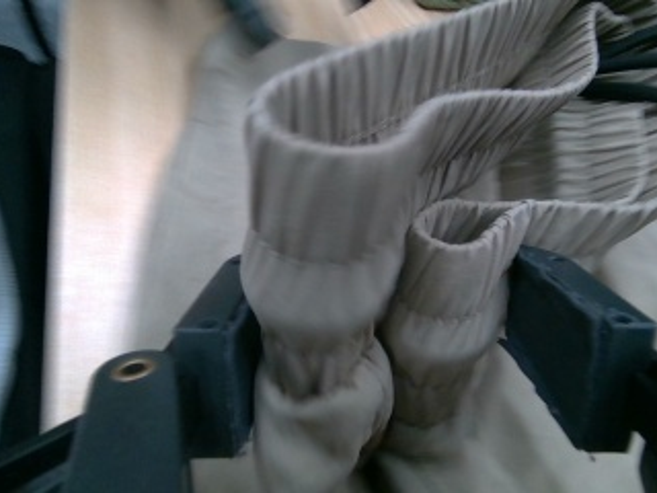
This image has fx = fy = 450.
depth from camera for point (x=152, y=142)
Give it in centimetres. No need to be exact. 21
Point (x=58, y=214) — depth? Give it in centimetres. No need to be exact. 18
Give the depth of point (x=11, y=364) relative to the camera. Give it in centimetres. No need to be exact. 19
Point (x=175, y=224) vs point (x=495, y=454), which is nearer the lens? point (x=495, y=454)
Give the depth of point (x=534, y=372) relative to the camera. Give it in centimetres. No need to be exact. 9
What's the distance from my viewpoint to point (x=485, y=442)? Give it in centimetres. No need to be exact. 16
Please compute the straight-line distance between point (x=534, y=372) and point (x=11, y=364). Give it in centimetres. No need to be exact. 21
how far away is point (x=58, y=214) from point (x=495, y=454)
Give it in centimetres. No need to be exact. 19
